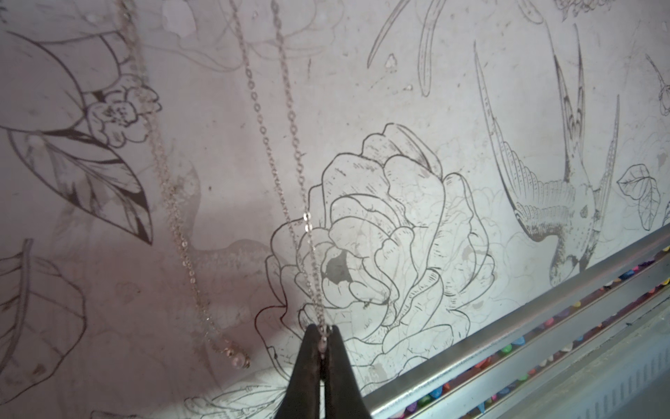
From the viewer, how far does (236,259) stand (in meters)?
0.102

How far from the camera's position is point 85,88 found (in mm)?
80

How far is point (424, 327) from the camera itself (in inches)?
5.38

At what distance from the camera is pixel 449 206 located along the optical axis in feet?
0.430

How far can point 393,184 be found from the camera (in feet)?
0.391

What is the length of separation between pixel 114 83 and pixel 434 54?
0.448 feet

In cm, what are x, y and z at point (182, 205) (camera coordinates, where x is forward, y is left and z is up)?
(9.3, 5.6, 0.0)

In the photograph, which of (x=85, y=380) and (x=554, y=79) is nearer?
(x=85, y=380)

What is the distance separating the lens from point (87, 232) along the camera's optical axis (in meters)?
0.085

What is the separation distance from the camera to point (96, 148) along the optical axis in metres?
0.083

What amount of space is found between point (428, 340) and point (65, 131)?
0.189m

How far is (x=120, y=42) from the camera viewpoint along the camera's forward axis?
0.081m

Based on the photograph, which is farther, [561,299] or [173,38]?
[561,299]

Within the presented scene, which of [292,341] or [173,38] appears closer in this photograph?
[173,38]

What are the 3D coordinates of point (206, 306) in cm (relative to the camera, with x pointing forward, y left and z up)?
(10.1, 5.0, -4.1)

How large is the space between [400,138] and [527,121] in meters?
0.088

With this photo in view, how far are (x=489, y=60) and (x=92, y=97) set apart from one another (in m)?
0.179
